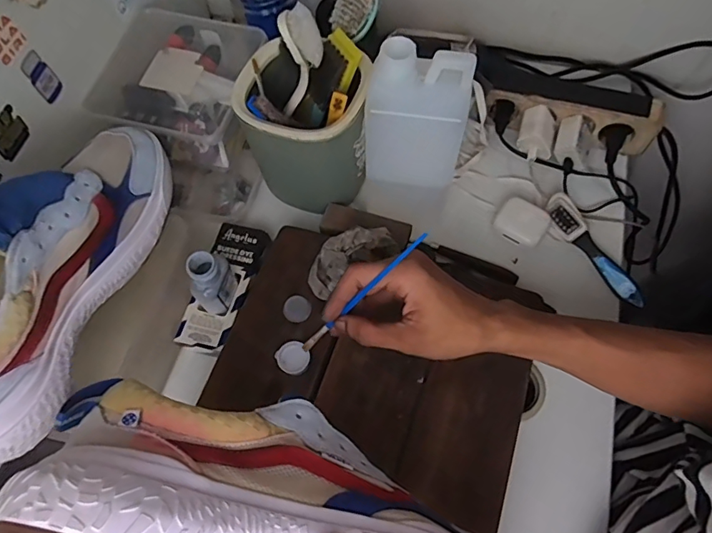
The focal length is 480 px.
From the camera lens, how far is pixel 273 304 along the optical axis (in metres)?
0.488

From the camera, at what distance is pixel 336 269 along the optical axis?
0.465 m

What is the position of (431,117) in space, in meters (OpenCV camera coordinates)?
(0.063, -0.123, 0.403)

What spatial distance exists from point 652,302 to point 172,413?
3.999 feet

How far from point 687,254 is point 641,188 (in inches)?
14.35

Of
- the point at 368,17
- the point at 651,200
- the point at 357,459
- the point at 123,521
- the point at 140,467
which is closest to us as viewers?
the point at 123,521

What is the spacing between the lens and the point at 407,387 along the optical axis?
0.438 m

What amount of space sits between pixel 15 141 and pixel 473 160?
0.478 meters

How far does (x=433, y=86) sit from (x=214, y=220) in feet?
0.934

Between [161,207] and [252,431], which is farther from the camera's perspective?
[161,207]

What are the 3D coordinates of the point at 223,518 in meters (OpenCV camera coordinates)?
(-0.060, 0.114, 0.212)

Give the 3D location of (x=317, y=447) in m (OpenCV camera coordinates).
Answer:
(-0.023, 0.109, 0.285)

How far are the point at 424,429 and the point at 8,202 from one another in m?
0.365

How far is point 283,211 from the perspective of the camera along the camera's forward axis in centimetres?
56.9

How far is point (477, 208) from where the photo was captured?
1.849 feet

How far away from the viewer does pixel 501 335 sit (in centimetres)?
37.5

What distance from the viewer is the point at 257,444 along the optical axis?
26.2 centimetres

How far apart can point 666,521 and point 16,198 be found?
51.2 cm

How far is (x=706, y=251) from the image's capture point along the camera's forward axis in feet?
3.395

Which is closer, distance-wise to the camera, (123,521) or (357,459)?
(123,521)

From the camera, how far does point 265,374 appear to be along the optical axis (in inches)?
17.72

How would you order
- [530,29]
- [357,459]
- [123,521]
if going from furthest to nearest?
[530,29]
[357,459]
[123,521]
